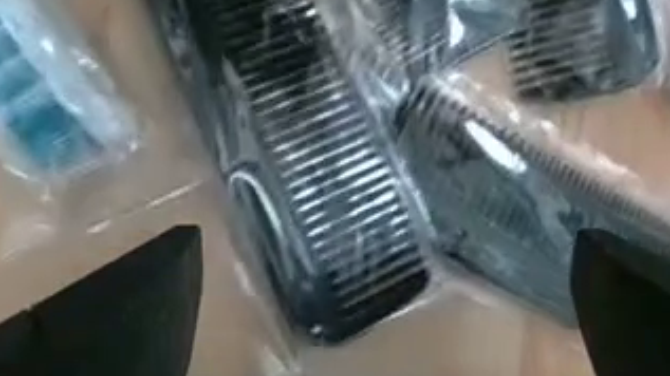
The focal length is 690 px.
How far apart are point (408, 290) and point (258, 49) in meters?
0.054

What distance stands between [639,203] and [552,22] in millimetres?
42

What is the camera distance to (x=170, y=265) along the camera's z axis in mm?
90

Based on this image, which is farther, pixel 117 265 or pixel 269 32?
pixel 269 32

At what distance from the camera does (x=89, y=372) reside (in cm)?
6.8

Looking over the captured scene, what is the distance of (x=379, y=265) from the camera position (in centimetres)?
13.1

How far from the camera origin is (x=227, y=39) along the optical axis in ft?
0.410

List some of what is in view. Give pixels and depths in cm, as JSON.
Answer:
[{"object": "black wrapped comb", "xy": [284, 115], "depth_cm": 12.7}]

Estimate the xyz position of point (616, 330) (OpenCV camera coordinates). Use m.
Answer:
(0.038, 0.019, 0.094)

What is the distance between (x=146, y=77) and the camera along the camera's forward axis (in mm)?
122

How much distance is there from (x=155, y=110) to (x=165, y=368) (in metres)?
0.050

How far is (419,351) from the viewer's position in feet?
0.438

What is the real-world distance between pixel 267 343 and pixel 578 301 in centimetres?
5.4

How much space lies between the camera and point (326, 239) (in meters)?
0.129

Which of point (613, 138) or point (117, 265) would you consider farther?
point (613, 138)

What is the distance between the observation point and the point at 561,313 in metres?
0.140

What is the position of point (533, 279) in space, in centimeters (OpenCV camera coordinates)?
(4.0, 1.8, 13.9)

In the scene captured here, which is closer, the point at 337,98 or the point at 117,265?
the point at 117,265
